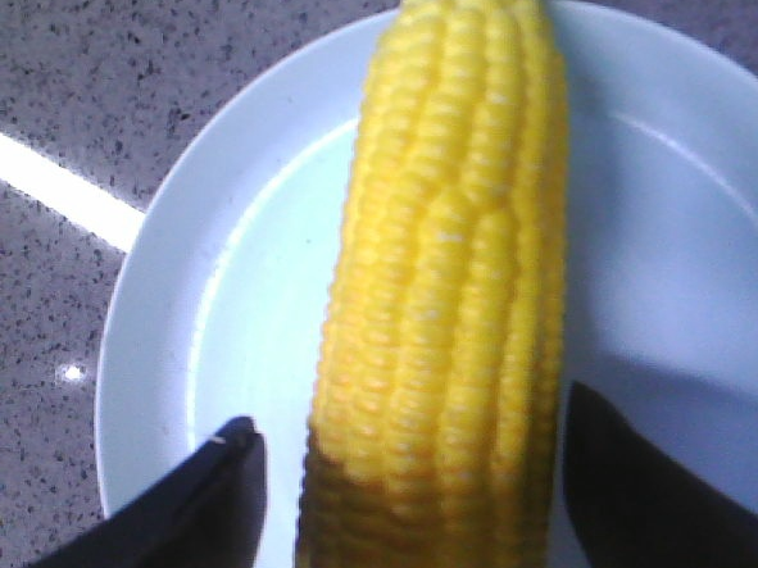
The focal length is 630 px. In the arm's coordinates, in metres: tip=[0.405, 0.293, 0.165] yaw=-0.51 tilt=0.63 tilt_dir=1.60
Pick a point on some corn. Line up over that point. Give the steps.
Corn: pixel (426, 501)
Spot straight below the gripper: (422, 458)
Offset right in the picture ≈ 0.007 m
Offset up in the picture ≈ -0.006 m
Picture right, in the arm's axes = (cos(yaw), sin(yaw)) = (cos(-0.51), sin(-0.51)) = (0.873, -0.488)
Picture up, in the arm's axes = (-sin(yaw), cos(yaw)) = (0.488, 0.873)
Move = offset right · picture right + offset up · picture up = 0.007 · (0.873, -0.488) + (-0.006) · (0.488, 0.873) = (0.003, -0.009) m
Goal = tip + move = (0.405, 0.293) + (0.003, -0.009) = (0.408, 0.284) m
Distance to move = √(0.003² + (-0.009)²) = 0.009 m
Lined up before moving (within 0.02 m)? 0.009 < 0.02, so yes
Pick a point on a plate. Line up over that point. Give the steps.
Plate: pixel (694, 294)
Spot straight below the gripper: (422, 458)
Offset right in the picture ≈ 0.049 m
Offset up in the picture ≈ 0.031 m
Picture right, in the arm's axes = (cos(yaw), sin(yaw)) = (cos(-0.51), sin(-0.51)) = (0.873, -0.488)
Picture up, in the arm's axes = (-sin(yaw), cos(yaw)) = (0.488, 0.873)
Move = offset right · picture right + offset up · picture up = 0.049 · (0.873, -0.488) + 0.031 · (0.488, 0.873) = (0.058, 0.003) m
Goal = tip + move = (0.405, 0.293) + (0.058, 0.003) = (0.463, 0.296) m
Distance to move = √(0.058² + 0.003²) = 0.058 m
Lined up before moving (within 0.02 m)? 0.058 ≥ 0.02, so no
